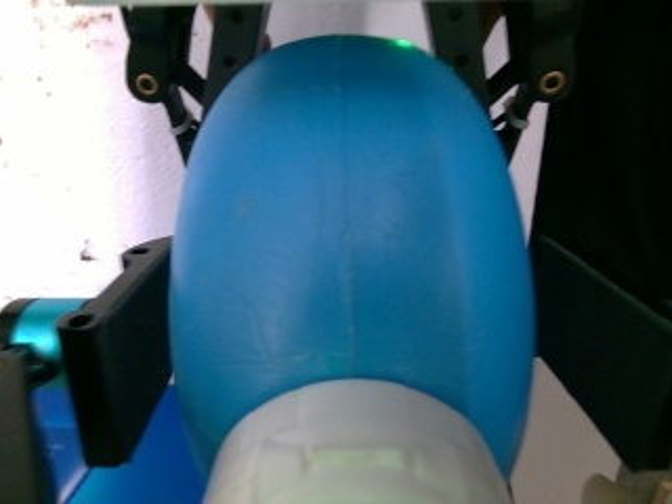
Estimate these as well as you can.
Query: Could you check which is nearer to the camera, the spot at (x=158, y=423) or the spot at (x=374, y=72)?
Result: The spot at (x=374, y=72).
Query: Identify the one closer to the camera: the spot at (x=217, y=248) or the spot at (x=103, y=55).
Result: The spot at (x=217, y=248).
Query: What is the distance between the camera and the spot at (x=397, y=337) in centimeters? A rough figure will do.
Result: 6 cm.
